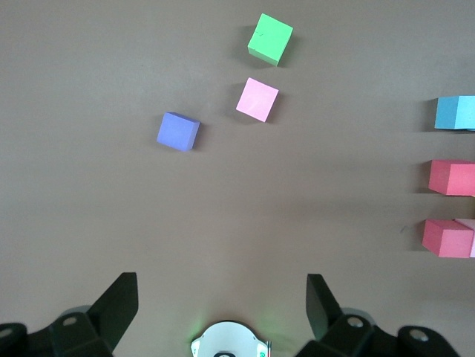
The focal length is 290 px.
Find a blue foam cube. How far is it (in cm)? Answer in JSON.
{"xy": [179, 129], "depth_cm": 54.8}
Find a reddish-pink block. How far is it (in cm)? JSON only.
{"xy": [453, 176], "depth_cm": 53.9}
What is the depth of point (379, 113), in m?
0.576
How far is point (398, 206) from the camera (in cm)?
61.7
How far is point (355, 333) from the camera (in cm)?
9.8
